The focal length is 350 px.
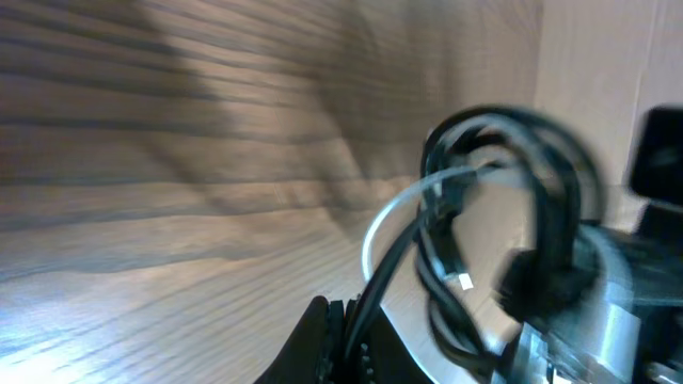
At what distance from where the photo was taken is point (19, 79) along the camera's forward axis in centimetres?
8.9

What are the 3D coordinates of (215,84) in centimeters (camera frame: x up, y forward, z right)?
(4.2, 13.3, -5.0)

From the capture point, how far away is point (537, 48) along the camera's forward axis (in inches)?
26.73

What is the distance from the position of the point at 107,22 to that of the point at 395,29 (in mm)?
181

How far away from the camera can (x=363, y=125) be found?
0.219 m

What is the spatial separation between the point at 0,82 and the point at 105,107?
23 millimetres

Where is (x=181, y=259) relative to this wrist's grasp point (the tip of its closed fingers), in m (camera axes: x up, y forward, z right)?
(0.008, 0.035, -0.060)

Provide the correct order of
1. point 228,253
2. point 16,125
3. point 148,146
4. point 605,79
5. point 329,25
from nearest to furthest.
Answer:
point 16,125, point 148,146, point 228,253, point 329,25, point 605,79

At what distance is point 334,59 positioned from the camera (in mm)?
189

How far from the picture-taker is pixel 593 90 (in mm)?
659

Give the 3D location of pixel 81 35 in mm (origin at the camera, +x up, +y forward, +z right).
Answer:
(45, 98, -75)

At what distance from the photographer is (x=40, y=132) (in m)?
0.093

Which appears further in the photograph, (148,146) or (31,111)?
(148,146)

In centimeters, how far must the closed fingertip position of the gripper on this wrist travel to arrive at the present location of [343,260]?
12.4

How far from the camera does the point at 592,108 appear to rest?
665 mm

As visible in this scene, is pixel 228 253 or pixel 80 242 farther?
pixel 228 253

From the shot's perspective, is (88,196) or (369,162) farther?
(369,162)

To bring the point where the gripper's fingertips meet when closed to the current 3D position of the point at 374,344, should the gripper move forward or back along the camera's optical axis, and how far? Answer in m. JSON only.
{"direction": "back", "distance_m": 0.029}

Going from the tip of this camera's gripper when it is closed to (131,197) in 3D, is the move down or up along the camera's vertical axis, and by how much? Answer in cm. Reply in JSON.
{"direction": "up", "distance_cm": 3.2}

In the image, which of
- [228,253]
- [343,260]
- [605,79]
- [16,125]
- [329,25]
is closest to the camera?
[16,125]

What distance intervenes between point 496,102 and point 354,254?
1.173 feet

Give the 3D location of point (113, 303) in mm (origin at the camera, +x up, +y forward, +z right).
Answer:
(-37, 113, -76)

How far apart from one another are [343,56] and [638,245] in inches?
6.42

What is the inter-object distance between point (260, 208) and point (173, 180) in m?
0.043

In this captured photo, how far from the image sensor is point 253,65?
0.146 meters

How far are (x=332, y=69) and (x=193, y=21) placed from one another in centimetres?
8.1

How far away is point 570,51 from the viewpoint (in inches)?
26.49
